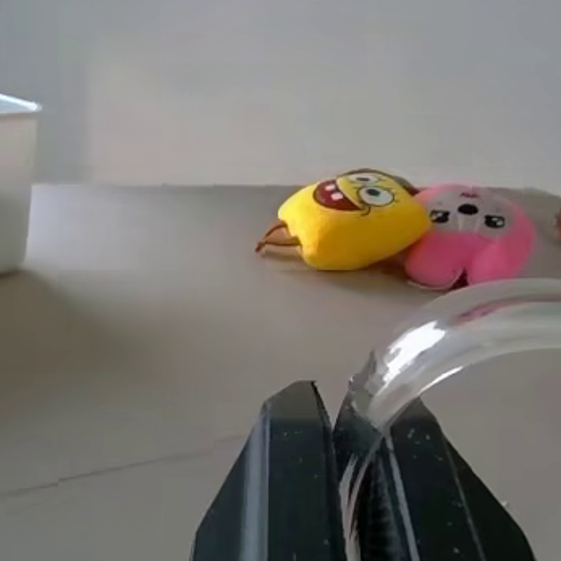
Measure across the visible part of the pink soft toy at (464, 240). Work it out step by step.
True span ≈ 7.0 cm
Endpoints: (427, 233), (529, 252)
Span in pixels = √((529 - 427)² + (252 - 233)²) = 104 px
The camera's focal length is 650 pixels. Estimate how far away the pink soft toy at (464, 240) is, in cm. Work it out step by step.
Depth = focal length · true span / span in pixels = 650 · 7.0 / 104 = 43.8 cm
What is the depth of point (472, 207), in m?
0.44
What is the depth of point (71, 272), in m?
0.37
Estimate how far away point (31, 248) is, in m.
0.40
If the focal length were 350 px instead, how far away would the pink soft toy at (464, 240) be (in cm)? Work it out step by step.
Depth = focal length · true span / span in pixels = 350 · 7.0 / 104 = 23.6 cm
